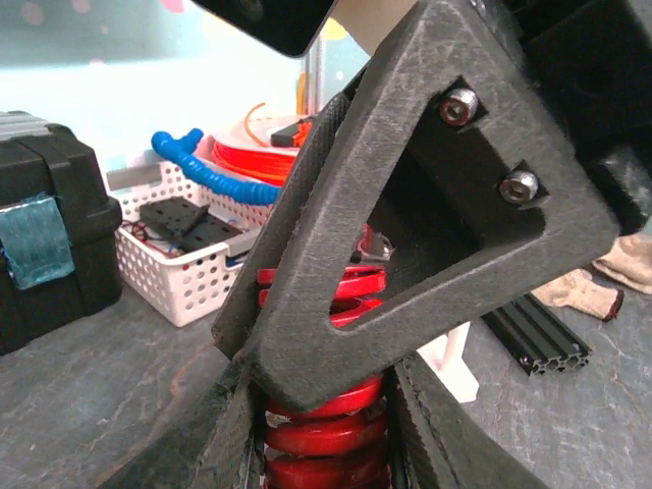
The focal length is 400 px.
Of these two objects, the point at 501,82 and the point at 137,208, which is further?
the point at 137,208

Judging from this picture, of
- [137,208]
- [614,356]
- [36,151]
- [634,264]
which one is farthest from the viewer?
[137,208]

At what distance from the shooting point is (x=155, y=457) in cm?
5.2

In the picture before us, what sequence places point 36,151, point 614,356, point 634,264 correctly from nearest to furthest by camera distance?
point 36,151
point 614,356
point 634,264

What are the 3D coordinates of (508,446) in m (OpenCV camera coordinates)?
(0.135, 0.151, 0.300)

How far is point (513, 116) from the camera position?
0.079 metres

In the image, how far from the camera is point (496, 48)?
0.253 ft

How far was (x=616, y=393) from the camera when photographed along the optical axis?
1.149ft

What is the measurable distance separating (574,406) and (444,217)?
323 millimetres

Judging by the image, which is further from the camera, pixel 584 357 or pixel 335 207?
pixel 584 357

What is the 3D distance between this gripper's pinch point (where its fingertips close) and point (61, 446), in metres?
0.298

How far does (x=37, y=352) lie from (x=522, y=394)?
1.462 feet

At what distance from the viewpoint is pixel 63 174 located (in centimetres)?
34.1

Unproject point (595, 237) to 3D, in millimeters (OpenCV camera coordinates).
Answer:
(57, -2, 85)

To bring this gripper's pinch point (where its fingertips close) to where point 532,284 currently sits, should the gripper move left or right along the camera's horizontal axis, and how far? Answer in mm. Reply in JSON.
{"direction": "right", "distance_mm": 41}

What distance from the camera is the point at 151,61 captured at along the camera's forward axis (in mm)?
587

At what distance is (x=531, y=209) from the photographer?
0.083 meters

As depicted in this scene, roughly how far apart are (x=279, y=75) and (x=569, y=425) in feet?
2.484

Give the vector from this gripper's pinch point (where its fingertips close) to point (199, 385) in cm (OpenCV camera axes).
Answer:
(-11.7, 8.6, 25.0)

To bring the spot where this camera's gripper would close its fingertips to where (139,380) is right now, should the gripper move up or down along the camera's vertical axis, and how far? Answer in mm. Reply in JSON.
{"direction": "down", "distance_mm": 82}

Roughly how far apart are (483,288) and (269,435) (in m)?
0.054

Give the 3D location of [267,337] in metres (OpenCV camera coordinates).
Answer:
(-0.011, 0.016, 0.070)

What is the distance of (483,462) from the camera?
50 millimetres

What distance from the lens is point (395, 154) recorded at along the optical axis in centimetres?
7.4

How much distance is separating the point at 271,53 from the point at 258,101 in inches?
3.74

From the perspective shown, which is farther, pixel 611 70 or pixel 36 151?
pixel 36 151

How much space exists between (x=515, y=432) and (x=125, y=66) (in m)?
0.647
